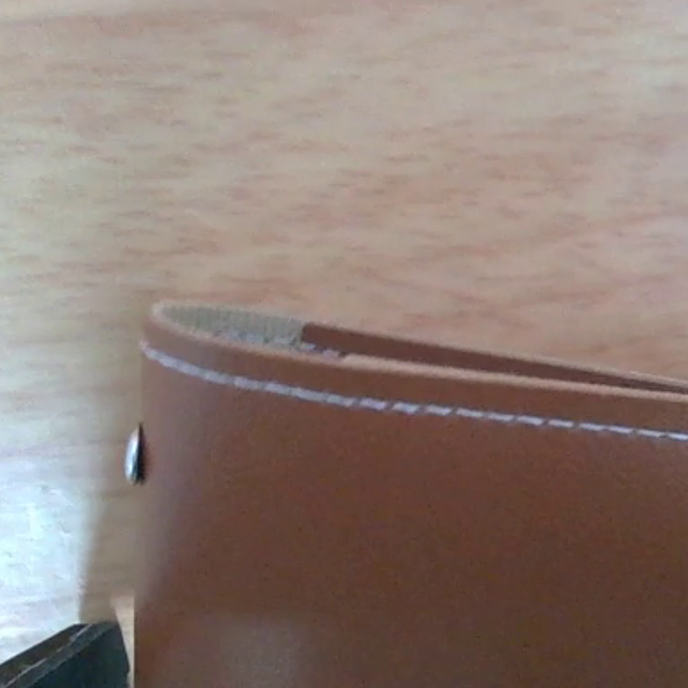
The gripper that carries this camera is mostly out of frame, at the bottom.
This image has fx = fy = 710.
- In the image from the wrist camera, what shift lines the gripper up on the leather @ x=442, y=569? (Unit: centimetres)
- 0.0 centimetres left, 2.9 centimetres up
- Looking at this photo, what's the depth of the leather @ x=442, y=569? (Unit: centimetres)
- 6.8 centimetres
